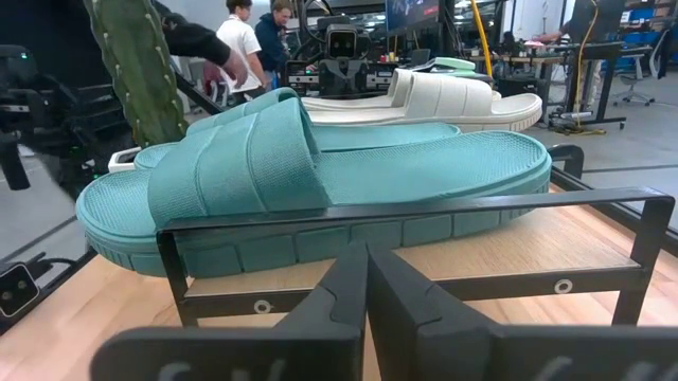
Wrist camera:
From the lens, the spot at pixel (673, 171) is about 288.5 centimetres away.
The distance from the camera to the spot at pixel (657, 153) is 330.8 centimetres.
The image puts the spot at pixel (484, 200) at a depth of 15.0 centimetres.
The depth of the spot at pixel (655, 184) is 267.6 centimetres.
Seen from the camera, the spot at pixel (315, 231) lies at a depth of 15.7 centimetres.
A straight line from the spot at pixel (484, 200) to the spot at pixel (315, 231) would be 7.6 centimetres long.
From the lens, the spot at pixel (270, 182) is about 14.6 centimetres away.
